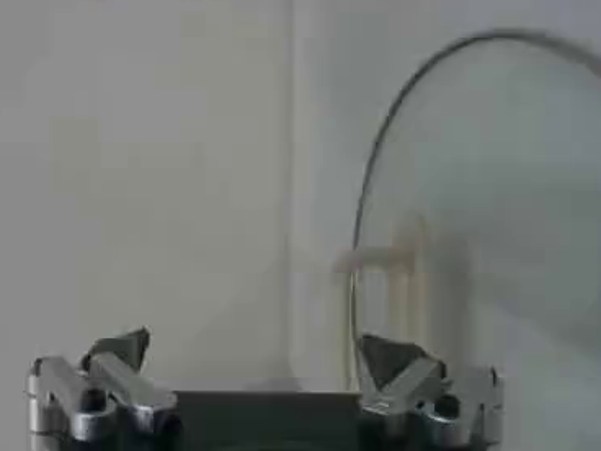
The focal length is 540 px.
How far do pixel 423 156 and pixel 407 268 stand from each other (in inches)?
3.07

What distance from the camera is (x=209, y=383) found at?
678mm

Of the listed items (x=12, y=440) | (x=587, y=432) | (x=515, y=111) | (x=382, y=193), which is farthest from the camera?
(x=12, y=440)

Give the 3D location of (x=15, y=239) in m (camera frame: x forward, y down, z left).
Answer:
(0.584, 0.017, 0.328)

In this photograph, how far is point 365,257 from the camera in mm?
444

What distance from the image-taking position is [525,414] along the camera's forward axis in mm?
269

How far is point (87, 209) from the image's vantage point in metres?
0.599

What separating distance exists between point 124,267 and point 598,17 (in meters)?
0.537

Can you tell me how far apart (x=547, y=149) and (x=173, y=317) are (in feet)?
1.662

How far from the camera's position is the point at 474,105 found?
285 millimetres

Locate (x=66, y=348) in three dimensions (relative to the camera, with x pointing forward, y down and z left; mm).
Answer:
(623, 149, 283)

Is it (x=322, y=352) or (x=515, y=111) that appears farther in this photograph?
(x=322, y=352)

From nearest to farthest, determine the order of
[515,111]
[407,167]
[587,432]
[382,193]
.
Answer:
[587,432] < [515,111] < [407,167] < [382,193]

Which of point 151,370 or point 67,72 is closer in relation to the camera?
point 67,72

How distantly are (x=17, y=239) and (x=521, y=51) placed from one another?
0.548 meters

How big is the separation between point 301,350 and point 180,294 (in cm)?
16.1

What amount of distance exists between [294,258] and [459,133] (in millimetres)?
375

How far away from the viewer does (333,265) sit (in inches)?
20.35

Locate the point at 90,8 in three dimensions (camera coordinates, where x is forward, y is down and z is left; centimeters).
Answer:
(55.8, -23.8, 23.0)

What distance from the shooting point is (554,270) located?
0.242 metres

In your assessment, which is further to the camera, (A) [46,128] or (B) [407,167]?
(A) [46,128]

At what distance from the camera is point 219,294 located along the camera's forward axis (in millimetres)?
659

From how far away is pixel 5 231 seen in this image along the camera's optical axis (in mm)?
579
